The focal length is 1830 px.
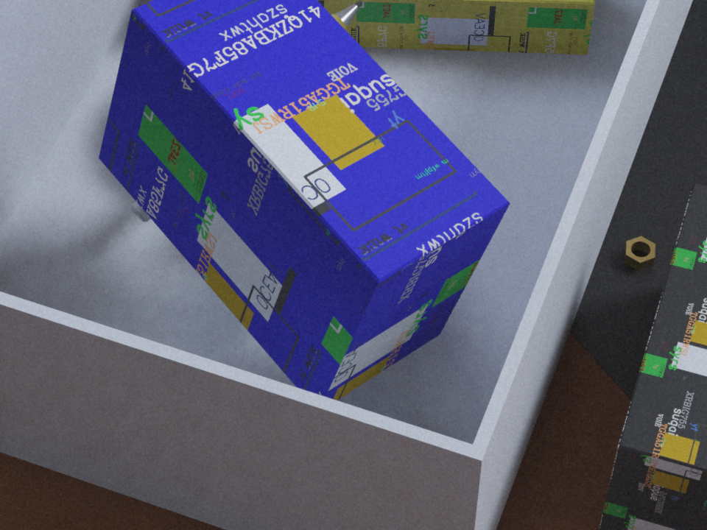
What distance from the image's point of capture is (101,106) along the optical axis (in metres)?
0.870

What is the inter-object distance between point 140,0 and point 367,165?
11.11 inches

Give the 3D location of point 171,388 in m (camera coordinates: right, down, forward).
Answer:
(-0.066, 0.045, 0.664)

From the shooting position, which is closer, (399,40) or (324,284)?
(324,284)

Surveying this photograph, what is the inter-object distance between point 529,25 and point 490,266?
0.130 m

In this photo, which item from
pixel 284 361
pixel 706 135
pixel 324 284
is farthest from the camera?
pixel 706 135

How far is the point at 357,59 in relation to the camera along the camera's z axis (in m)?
0.694

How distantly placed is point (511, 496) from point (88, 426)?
0.175m

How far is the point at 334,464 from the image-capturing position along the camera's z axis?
2.179 feet

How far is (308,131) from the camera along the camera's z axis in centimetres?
66.8

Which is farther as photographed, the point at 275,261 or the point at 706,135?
the point at 706,135

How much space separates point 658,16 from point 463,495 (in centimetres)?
23.4

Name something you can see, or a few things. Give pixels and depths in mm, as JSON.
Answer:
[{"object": "box", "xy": [297, 182], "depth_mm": 653}]

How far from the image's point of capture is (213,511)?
28.89 inches

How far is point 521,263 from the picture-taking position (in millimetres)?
816

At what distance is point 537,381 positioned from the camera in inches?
28.70

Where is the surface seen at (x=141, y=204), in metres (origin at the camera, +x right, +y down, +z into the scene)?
(-0.086, -0.025, 0.743)

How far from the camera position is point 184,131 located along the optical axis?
69.1cm
